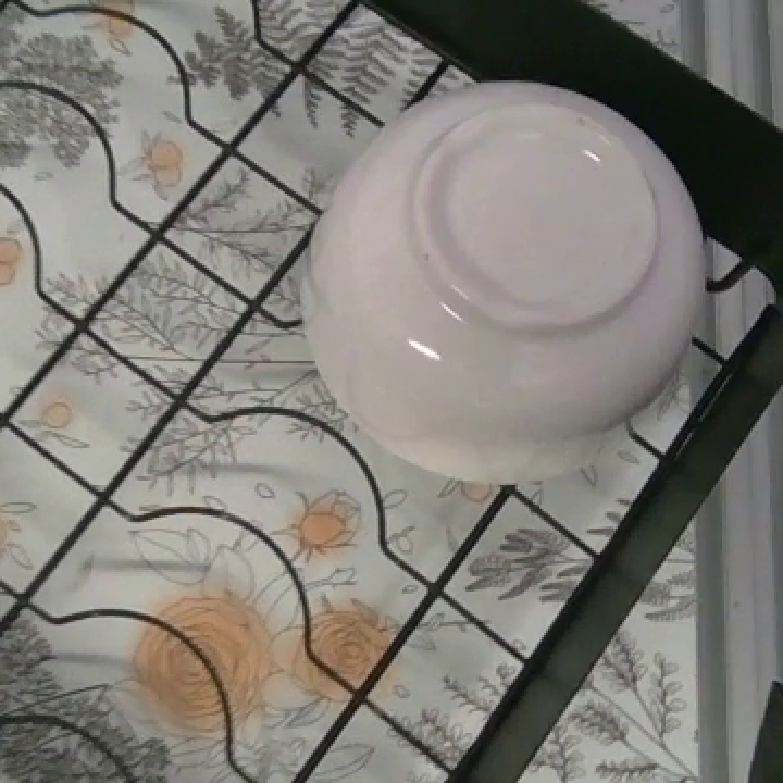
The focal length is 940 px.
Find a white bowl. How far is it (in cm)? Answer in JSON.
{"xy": [501, 294], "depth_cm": 22.0}
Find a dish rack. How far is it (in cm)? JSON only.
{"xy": [501, 25], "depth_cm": 26.9}
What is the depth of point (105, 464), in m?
0.29
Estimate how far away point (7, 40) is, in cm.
32.0
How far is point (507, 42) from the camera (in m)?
0.27
